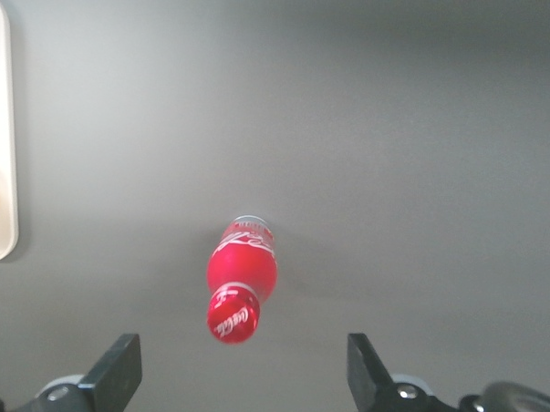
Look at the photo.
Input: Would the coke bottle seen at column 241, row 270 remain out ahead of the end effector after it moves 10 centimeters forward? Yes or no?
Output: No
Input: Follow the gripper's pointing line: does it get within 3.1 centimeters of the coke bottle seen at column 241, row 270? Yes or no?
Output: Yes
